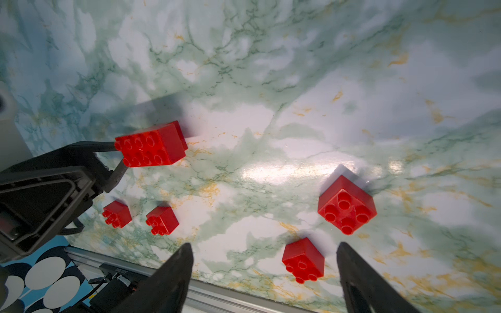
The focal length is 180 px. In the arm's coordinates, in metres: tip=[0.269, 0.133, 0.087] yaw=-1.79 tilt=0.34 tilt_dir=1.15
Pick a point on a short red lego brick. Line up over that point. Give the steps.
Short red lego brick: pixel (347, 208)
Where the gripper would land: (287, 179)
Error right in the picture ~ 0.048 m
Error up in the picture ~ -0.001 m
Picture right, in the arm's axes = (cos(yaw), sin(yaw)) = (cos(-1.79), sin(-1.79)) = (-0.217, -0.976)
Picture up, in the arm's axes = (-sin(yaw), cos(yaw)) = (0.976, -0.217)
Move = error right * picture right + error up * picture up = 0.048 * (-0.217, -0.976) + (-0.001) * (0.976, -0.217) = (-0.011, -0.047) m
Goal = tip + move = (0.269, 0.133) + (-0.011, -0.047) = (0.258, 0.086) m
Distance to move = sqrt((-0.011)**2 + (-0.047)**2) = 0.048 m
Lined up before moving (within 0.02 m)? 0.048 >= 0.02, so no
